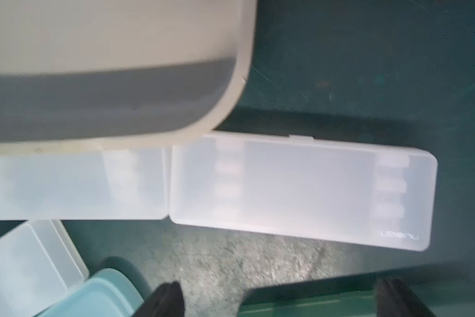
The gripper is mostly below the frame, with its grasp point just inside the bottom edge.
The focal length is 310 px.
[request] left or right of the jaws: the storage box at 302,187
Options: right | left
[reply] right
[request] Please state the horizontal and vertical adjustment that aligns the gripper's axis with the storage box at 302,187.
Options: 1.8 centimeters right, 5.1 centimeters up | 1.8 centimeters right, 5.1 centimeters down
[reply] 1.8 centimeters right, 5.1 centimeters down
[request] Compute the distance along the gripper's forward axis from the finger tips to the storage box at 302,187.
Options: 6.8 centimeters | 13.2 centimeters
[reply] 13.2 centimeters
